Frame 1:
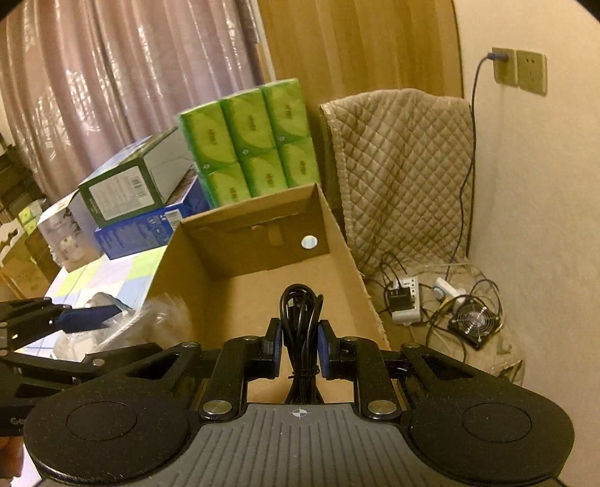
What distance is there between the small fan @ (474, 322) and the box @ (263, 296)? 53.8 cm.
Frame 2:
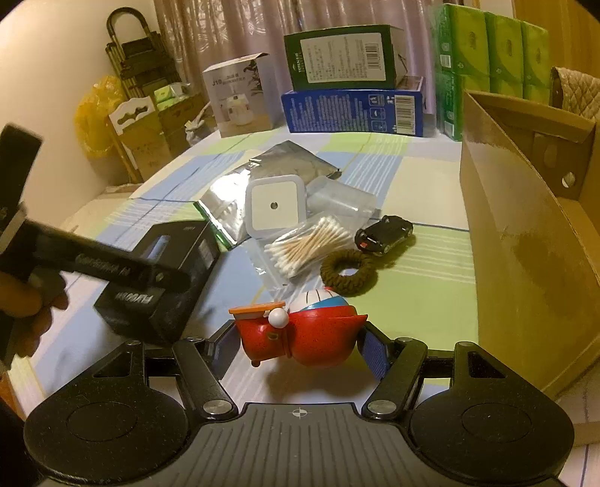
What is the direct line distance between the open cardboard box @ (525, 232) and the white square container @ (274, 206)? 23.1 cm.
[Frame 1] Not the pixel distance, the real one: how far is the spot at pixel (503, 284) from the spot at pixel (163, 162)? 92.9 cm.
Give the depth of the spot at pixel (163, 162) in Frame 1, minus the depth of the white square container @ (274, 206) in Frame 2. 26.7 cm.
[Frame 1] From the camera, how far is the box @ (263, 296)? 41.9 cm.
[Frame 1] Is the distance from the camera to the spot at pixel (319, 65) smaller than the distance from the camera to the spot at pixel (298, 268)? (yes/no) No.
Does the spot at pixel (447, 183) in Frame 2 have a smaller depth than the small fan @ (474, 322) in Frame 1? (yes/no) Yes.
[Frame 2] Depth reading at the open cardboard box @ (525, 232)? 10.2 cm.
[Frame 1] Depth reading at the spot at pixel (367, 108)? 57.7 cm.
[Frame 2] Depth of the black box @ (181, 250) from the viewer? 23.5 cm.
